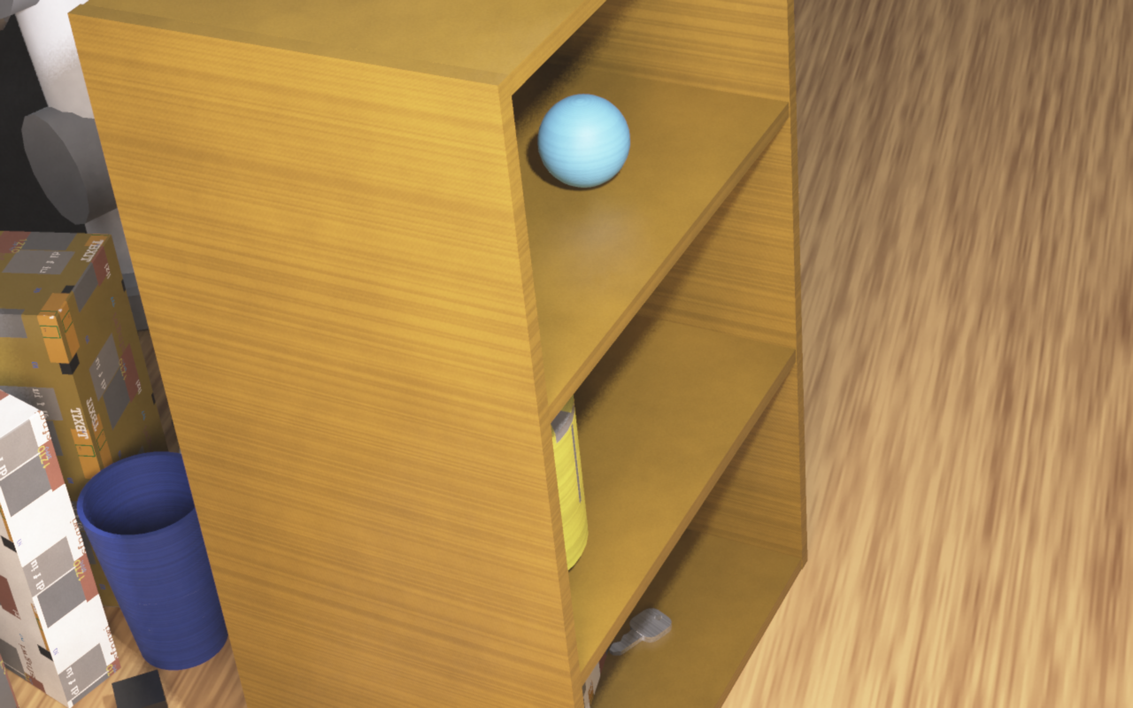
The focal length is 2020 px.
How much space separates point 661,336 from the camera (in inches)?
40.11

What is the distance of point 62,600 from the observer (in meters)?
1.021

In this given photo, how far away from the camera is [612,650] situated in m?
1.035

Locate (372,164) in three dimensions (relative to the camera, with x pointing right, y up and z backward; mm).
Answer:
(-68, 67, -709)

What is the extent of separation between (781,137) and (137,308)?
0.541m

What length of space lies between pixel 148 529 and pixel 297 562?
0.235 metres

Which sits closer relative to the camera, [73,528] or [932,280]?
[73,528]

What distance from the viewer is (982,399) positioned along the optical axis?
3.908ft

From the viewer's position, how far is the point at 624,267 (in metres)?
0.821

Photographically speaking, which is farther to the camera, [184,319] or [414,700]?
[414,700]

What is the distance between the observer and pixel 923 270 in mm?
1304

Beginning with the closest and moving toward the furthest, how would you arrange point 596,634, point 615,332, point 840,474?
1. point 615,332
2. point 596,634
3. point 840,474

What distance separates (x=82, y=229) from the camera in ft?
7.780

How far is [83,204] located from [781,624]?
1.712 feet

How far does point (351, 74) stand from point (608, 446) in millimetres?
311

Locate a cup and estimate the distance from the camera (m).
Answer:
(158, 562), 1.012 m

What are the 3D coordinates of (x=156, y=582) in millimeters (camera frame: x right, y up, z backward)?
(-208, -116, -1021)

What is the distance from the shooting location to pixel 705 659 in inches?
40.47

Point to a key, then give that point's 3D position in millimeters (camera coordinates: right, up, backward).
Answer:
[643, 630], at (40, -143, -1044)
